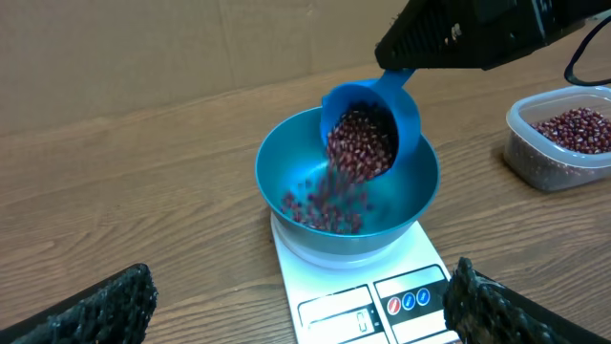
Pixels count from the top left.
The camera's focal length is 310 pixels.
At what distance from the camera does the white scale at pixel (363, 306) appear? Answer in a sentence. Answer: The camera sees the white scale at pixel (363, 306) at a depth of 10.9in.
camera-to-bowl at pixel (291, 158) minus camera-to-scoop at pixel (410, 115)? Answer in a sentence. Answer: The depth of the bowl at pixel (291, 158) exceeds that of the scoop at pixel (410, 115) by 3.9in.
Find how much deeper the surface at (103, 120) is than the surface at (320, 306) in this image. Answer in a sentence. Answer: From the camera, the surface at (103, 120) is more distant than the surface at (320, 306) by 10.0in.
